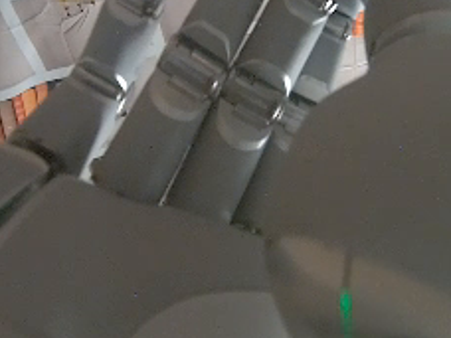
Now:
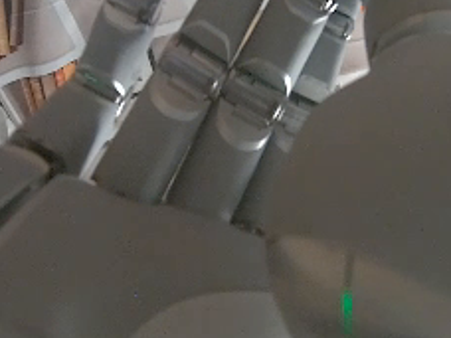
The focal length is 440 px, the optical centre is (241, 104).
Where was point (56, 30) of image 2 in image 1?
[14, 56]
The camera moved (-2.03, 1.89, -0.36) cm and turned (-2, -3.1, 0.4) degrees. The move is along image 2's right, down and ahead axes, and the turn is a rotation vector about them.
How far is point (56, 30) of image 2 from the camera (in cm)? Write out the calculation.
Match in image 1: (14, 56)
Lens distortion: small, but non-square pixels can throw off triangulation
Depth: about 71.0 cm
